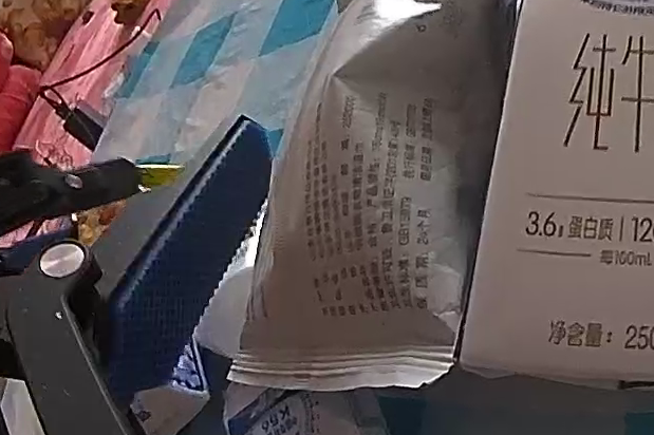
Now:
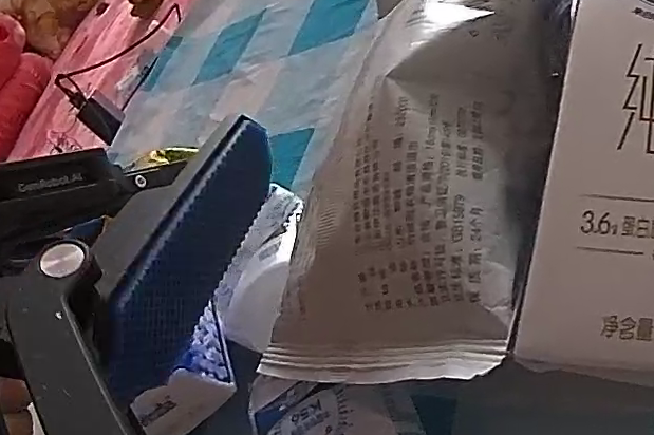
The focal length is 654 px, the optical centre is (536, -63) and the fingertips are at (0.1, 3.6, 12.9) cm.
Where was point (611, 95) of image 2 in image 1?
[556, 89]
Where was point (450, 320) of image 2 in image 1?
[400, 326]
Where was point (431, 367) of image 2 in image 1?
[383, 374]
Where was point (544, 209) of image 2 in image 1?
[487, 211]
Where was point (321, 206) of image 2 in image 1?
[279, 209]
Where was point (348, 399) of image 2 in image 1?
[314, 405]
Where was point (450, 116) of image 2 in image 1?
[399, 115]
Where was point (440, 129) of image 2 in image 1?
[387, 128]
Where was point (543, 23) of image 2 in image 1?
[494, 15]
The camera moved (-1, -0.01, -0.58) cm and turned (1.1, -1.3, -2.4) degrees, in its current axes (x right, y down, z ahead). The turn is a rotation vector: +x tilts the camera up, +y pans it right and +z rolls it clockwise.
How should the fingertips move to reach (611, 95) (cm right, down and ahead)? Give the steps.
In image 1: (556, 89)
Lens distortion: small
With the camera's turn undone = (556, 89) rotated by (-1.1, 1.3, 2.4) degrees = (564, 103)
Parallax in x = 564 − 611 = -47 px
Pixels from centre = 564 − 536 = 28 px
Depth = (focal length × move right − pixels from centre × move ahead) / parallax = (654 × (-1) − 28 × (-0.58)) / (-47) = (-654 − (-16.24)) / (-47) = -637.76 / (-47) = 13.6 cm
Right of the camera = (x − centre x) × depth / focal length = (611 − 536) × 13.6 / 654 = 1.6 cm
Down from the camera = (y − centre y) × depth / focal length = (95 − (-63)) × 13.6 / 654 = 3.3 cm
From the fingertips = (right, down, depth) − fingertips = (1.6, 3.3, 13.6) − (0.1, 3.6, 12.9) = (1.5, -0.3, 0.7) cm
Is that point where the fingertips would close? maybe
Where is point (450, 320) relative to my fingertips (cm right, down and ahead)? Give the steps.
In image 1: (400, 326)
Lens distortion: too large to triangulate
Depth ≈ 12.0 cm
Right of the camera ≈ -1.8 cm
Down from the camera ≈ 8.1 cm
From the fingertips = (right, down, depth) − fingertips = (-1.8, 8.1, 12.0) − (0.1, 3.6, 12.9) = (-1.9, 4.5, -0.9) cm
Is that point where the fingertips would close? no
